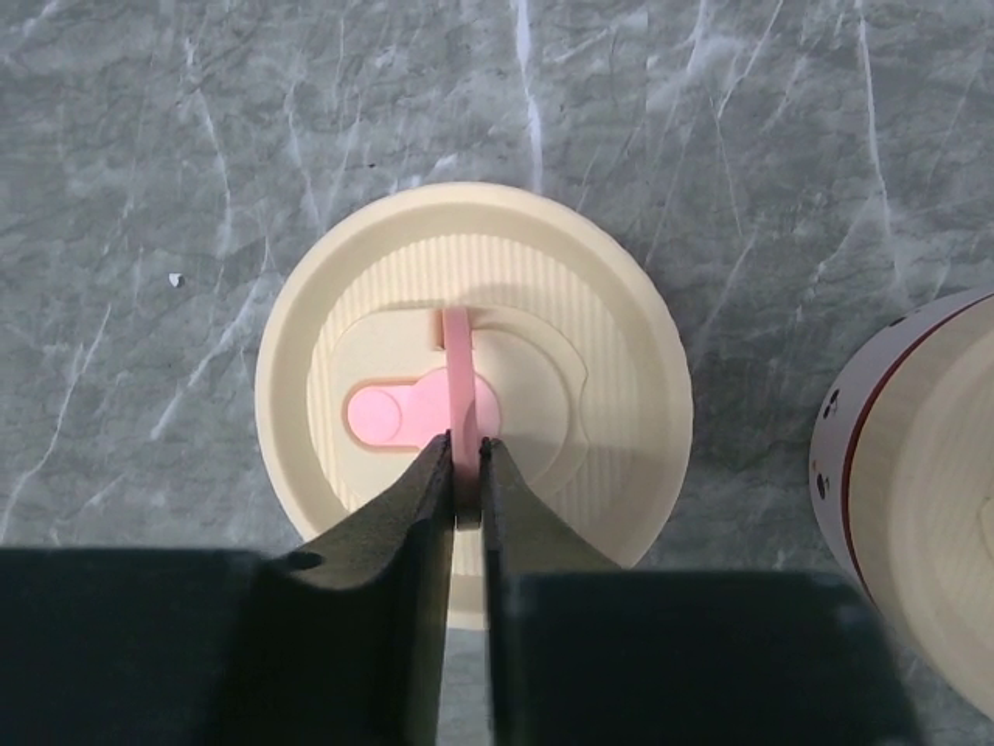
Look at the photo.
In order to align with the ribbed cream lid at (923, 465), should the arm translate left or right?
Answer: Right
